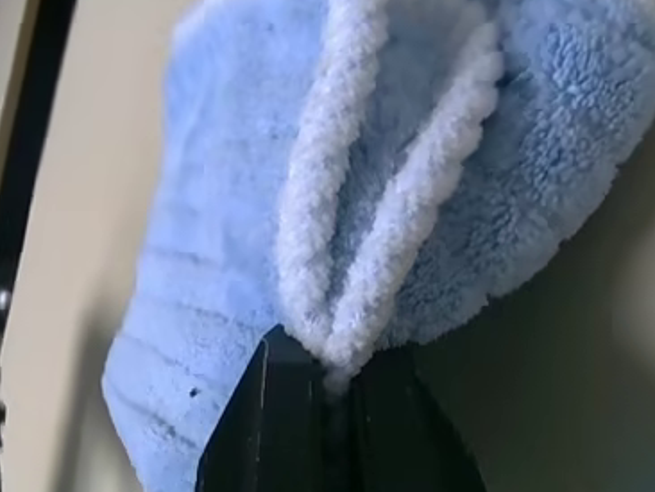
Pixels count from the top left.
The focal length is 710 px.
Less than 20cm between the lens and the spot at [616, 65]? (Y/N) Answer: Y
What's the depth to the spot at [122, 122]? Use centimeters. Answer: 45.1cm
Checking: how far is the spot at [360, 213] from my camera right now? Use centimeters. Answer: 11.0cm
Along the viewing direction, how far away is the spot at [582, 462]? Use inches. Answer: 5.1in
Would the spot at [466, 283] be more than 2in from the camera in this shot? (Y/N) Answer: Y
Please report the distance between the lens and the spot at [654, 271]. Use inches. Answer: 5.0in
